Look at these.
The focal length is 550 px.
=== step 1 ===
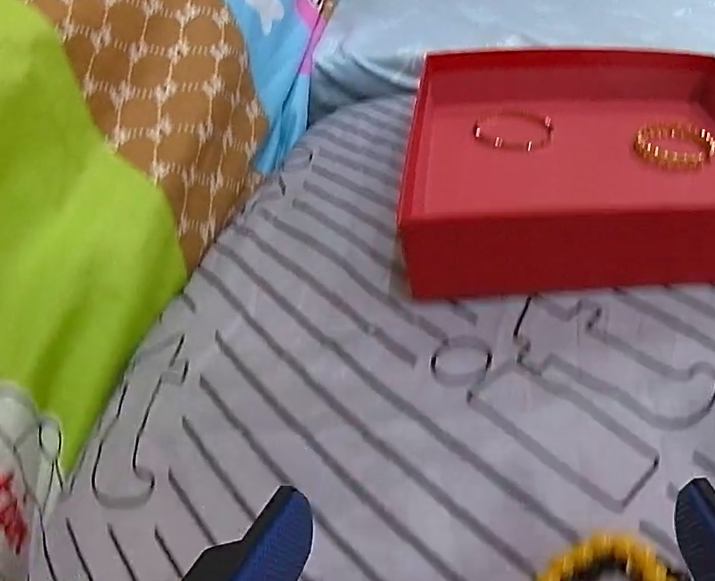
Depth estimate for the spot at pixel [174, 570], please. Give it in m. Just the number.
0.181
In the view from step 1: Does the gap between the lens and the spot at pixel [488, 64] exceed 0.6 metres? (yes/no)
No.
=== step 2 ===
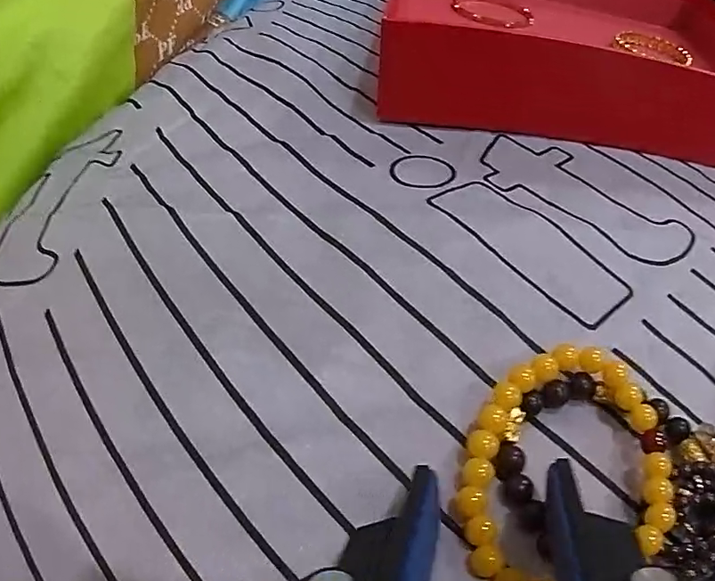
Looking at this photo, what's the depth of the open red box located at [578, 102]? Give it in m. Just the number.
0.215
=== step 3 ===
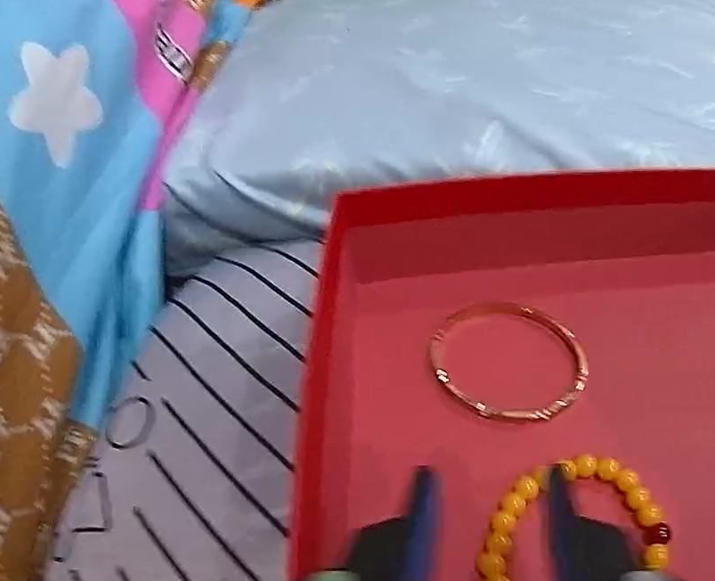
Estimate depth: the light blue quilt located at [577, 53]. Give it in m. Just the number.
0.353
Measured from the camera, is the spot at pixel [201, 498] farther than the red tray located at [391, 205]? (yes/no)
No.
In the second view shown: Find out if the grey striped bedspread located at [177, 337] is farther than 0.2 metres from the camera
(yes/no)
No.
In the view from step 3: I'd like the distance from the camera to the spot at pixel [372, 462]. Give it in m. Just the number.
0.181
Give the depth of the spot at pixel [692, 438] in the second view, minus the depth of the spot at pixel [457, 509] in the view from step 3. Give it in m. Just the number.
-0.036
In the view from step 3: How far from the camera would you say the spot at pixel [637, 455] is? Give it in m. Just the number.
0.160
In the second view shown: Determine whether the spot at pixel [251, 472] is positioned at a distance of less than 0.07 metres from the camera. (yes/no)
No.
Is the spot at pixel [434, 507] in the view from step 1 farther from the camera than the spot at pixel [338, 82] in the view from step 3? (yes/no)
No.
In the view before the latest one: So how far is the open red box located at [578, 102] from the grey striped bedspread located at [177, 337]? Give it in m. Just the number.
0.184
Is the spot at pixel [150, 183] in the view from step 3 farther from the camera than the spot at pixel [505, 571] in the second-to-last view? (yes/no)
Yes.
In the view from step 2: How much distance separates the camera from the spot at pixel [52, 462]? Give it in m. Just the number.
0.129
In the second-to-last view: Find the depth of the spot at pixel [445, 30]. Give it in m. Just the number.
0.200
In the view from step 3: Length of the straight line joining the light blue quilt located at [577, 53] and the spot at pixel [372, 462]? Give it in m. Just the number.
0.327
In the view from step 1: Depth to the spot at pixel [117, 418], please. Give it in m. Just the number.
0.248
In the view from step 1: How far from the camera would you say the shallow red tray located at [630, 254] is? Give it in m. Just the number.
0.222
